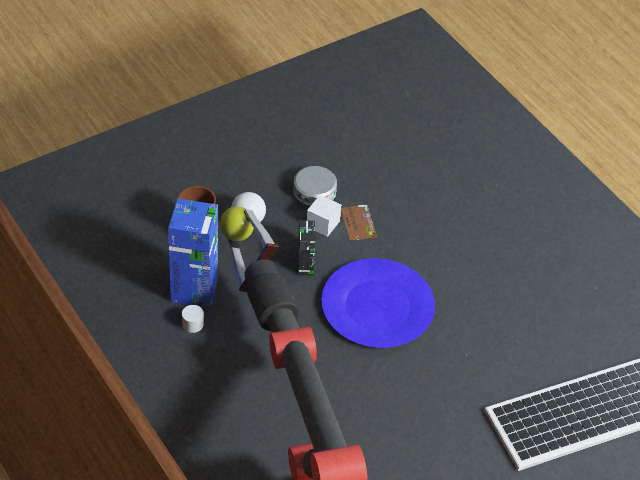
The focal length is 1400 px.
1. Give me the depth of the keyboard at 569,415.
2.43 m
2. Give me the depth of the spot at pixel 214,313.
2.56 m
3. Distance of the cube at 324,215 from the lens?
2.67 m
